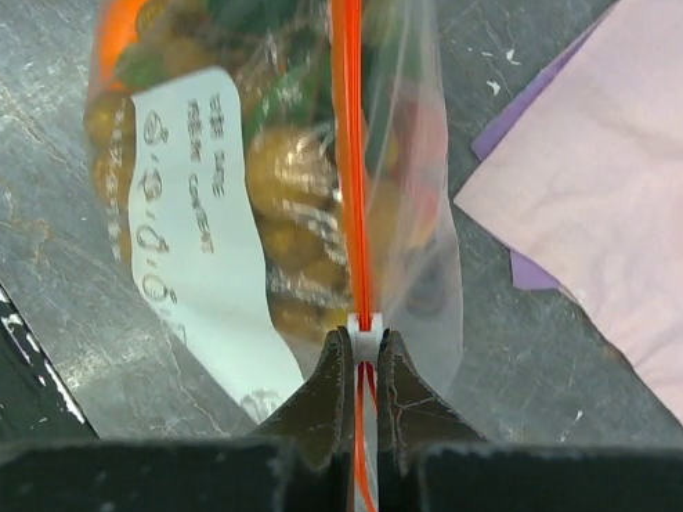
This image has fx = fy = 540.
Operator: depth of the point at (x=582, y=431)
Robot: 42.5 centimetres or so.
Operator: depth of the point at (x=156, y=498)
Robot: 3.2 centimetres or so.
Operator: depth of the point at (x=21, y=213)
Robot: 34.2 centimetres or so.
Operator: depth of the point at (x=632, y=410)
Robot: 43.0 centimetres or so.
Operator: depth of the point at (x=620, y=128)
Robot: 38.3 centimetres or so.
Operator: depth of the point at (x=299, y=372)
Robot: 16.4 centimetres or so.
